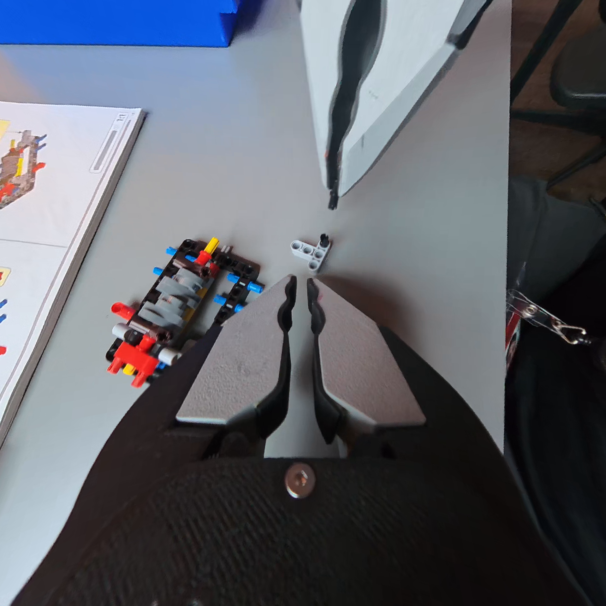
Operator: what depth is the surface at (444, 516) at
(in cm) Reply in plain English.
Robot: Relative to the camera, the surface at (444, 516) sits at a depth of 4.5 cm.
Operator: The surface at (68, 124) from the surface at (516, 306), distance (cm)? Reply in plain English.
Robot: The actual distance between the surface at (68, 124) and the surface at (516, 306) is close to 39.1 cm.
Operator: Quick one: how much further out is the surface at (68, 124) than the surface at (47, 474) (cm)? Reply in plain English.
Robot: Depth-wise, the surface at (68, 124) exceeds the surface at (47, 474) by 7.4 cm.
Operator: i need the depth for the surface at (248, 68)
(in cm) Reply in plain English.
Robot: The z-distance from the camera to the surface at (248, 68) is 22.4 cm.
